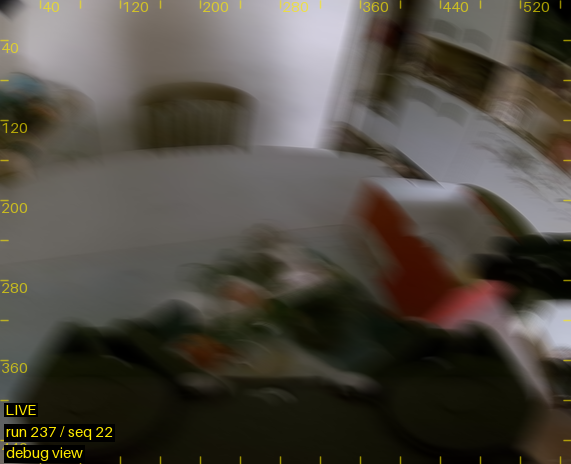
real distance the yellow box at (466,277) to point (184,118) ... 108.5 centimeters
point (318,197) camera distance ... 48.3 centimeters
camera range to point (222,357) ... 24.6 centimeters
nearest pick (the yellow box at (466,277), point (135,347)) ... Point (135,347)
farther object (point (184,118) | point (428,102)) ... Point (428,102)
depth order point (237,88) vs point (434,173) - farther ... Point (434,173)
